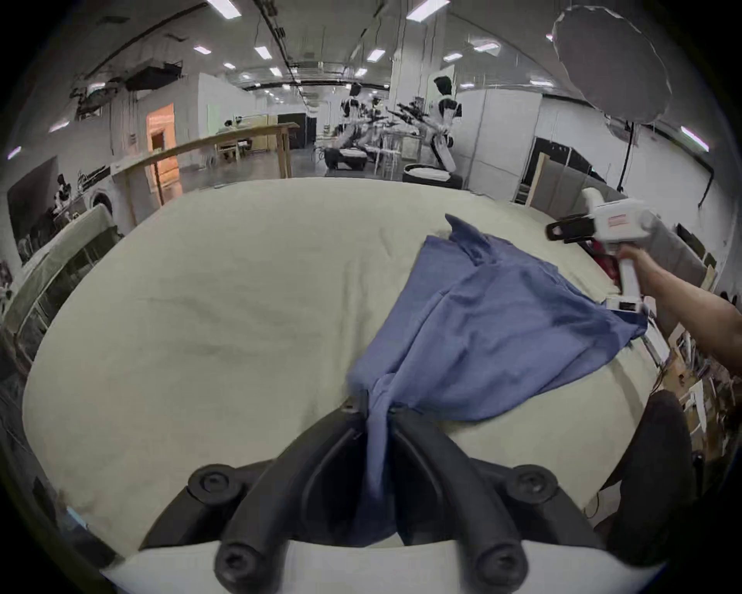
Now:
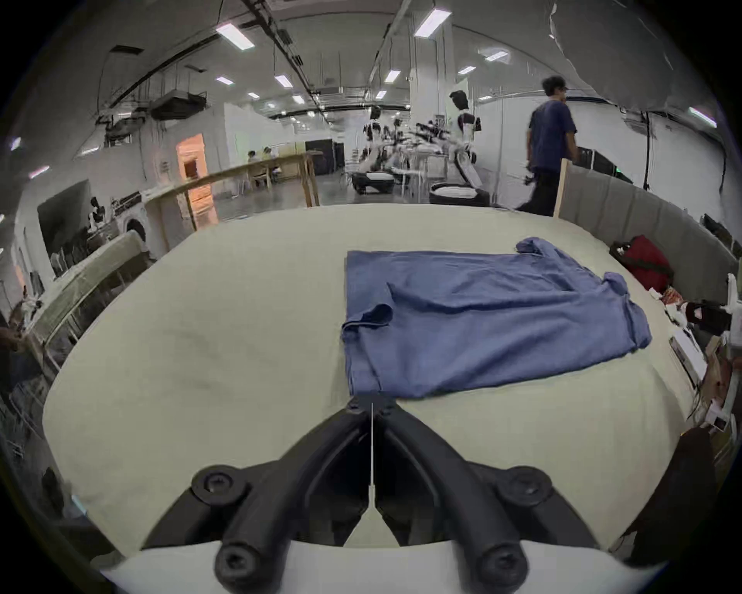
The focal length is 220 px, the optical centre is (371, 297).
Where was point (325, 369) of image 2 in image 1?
[337, 327]
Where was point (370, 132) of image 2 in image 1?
[347, 109]
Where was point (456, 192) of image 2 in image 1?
[431, 174]
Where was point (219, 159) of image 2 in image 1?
[188, 130]
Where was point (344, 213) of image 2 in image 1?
[328, 185]
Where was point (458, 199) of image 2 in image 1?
[433, 181]
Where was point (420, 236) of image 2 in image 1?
[404, 211]
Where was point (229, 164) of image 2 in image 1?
[199, 136]
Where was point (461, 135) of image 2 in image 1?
[440, 120]
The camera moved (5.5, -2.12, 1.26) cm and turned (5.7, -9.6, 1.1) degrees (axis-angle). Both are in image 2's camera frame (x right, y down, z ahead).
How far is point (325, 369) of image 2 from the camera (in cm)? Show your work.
In image 1: (337, 327)
Lens distortion: small
Without the rotation = (337, 327) rotated by (-5.7, 9.6, -1.1) degrees = (375, 350)
Disparity in x = 375 - 325 = 50 px
Pixels from centre = 375 - 371 = 4 px
Depth = (focal length * move right - pixels from centre * move ahead) / disparity = (220 * 5.5 - 4 * 1.26) / 50 = (1210 - 5.04) / 50 = 1204.96 / 50 = 24.1 cm
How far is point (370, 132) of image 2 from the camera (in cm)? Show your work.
In image 1: (347, 109)
Lens distortion: too large to triangulate
Depth by eye ~ 285.1 cm
